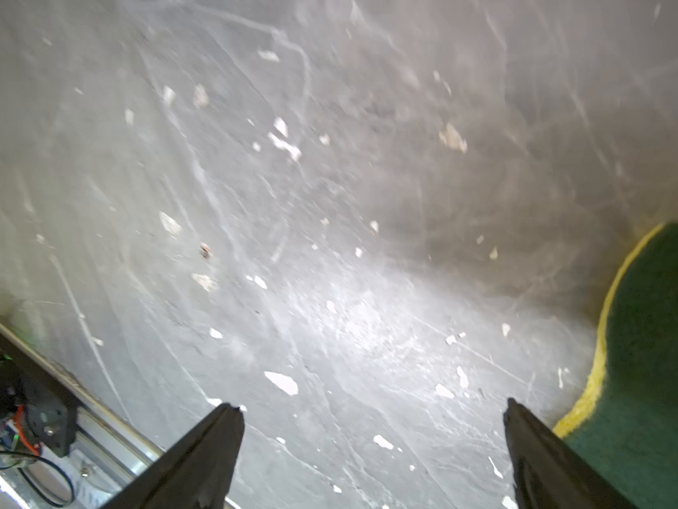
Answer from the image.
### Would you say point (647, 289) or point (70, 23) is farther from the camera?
point (70, 23)

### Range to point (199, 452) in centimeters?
7.9 centimeters

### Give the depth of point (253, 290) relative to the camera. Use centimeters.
20.5 centimeters

